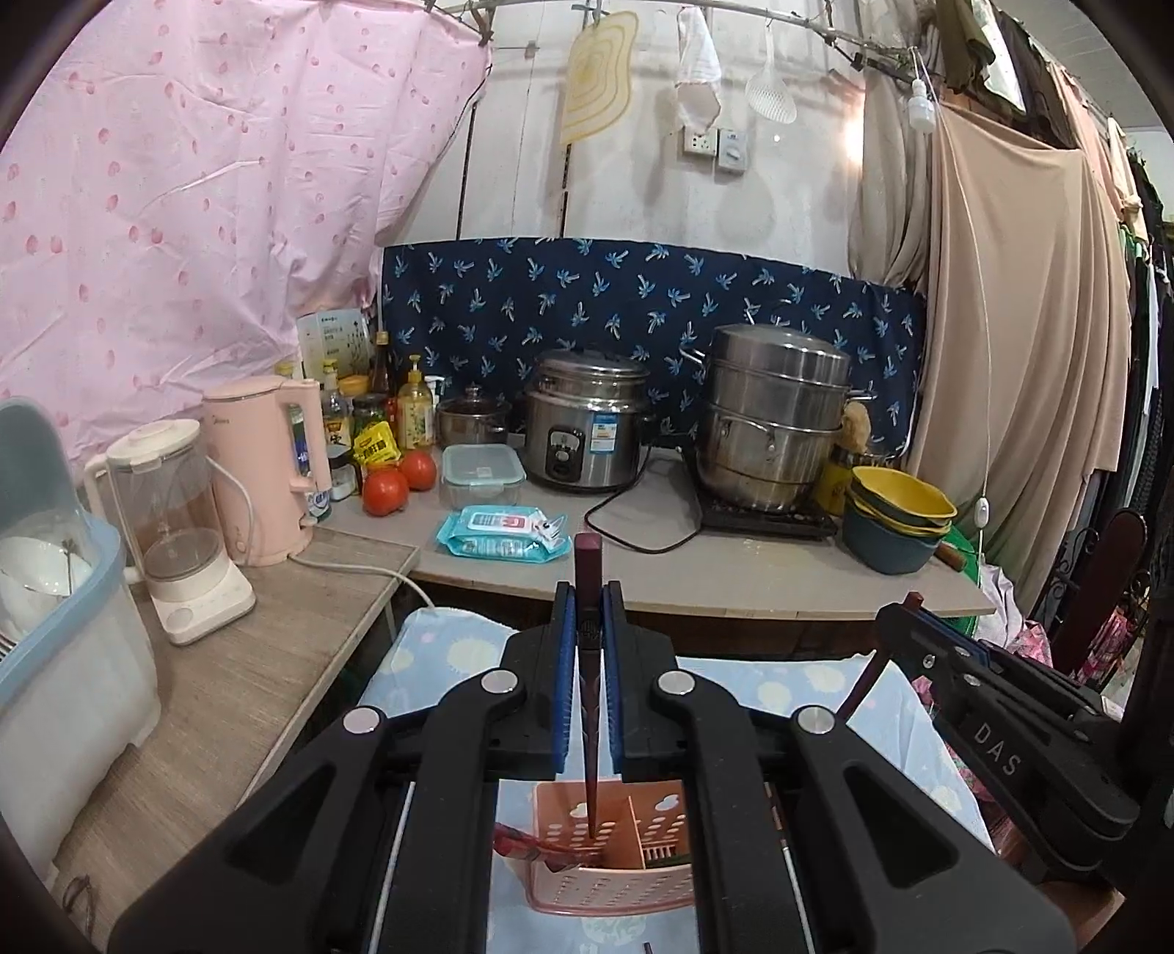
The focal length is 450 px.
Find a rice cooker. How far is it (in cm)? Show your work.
Pixel: (588, 412)
Edge pixels: (526, 416), (648, 423)
Size in pixels = sqrt((648 - 526)^2 + (423 - 416)^2) = 122 px
Actual size: about 24.3 cm
Distance from the camera = focal length * actual size / size in pixels = 450 * 24.3 / 122 = 89.6 cm
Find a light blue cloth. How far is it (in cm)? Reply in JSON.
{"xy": [442, 647], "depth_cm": 49.7}
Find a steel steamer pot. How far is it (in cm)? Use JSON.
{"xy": [776, 392], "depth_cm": 70.4}
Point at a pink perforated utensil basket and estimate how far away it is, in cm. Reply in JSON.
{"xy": [560, 823], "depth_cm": 23.8}
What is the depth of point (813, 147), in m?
0.908
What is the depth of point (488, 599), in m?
0.634
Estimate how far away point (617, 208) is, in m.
1.031
